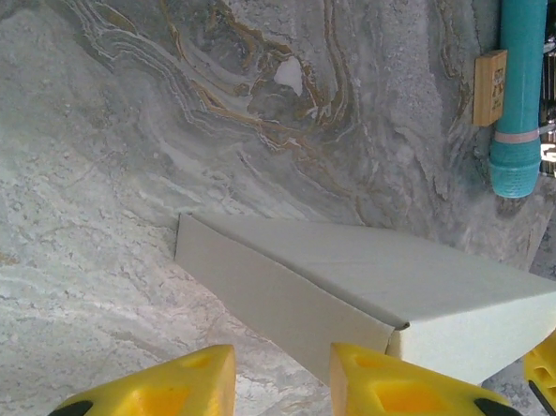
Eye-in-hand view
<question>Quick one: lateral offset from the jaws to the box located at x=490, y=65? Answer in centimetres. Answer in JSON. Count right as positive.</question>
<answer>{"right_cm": 18.1}</answer>
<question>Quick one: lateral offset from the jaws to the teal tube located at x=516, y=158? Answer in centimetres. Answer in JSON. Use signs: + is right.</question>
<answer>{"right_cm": 23.1}</answer>
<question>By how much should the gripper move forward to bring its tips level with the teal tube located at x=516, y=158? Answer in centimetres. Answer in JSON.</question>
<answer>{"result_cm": 28.4}</answer>
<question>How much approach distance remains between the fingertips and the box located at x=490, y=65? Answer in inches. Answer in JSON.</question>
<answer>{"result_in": 10.8}</answer>
